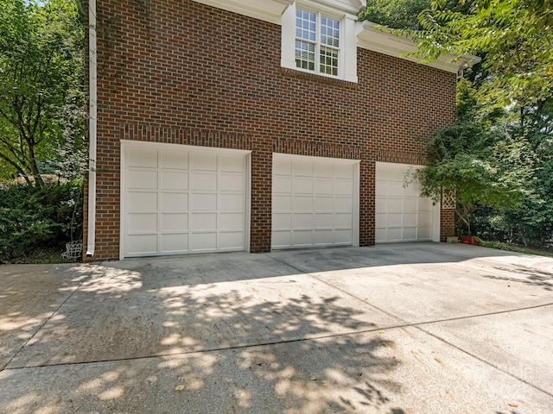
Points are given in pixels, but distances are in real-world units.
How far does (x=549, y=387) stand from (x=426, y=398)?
0.95 meters

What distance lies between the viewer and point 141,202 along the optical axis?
596cm

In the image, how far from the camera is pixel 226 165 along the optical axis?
6.67 meters

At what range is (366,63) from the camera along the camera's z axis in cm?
793

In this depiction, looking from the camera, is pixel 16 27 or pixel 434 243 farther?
pixel 434 243

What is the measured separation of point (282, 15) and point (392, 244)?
6498 mm

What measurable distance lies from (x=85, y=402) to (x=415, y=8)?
1510 cm

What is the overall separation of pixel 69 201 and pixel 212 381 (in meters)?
5.26

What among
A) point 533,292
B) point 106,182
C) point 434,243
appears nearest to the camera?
point 533,292

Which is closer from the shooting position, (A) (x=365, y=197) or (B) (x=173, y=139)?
(B) (x=173, y=139)

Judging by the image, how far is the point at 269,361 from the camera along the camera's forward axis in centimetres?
233

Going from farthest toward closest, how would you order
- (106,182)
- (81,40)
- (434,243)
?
1. (434,243)
2. (81,40)
3. (106,182)

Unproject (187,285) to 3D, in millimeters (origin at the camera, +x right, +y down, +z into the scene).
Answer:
(-1256, 1109, 4211)

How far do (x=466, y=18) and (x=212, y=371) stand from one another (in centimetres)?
793

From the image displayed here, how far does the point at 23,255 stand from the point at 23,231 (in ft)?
1.71

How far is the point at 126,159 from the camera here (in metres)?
5.86

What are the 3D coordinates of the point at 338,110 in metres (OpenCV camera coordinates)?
(1.57, -2.44, 7.53)

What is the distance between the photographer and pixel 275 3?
6.45 metres

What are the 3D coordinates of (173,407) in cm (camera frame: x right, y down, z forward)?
(-62, 121, 178)

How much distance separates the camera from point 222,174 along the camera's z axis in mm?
6633

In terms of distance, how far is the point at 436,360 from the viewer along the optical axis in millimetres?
2395

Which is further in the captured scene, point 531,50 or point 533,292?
point 531,50

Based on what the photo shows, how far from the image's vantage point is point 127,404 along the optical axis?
1789 mm
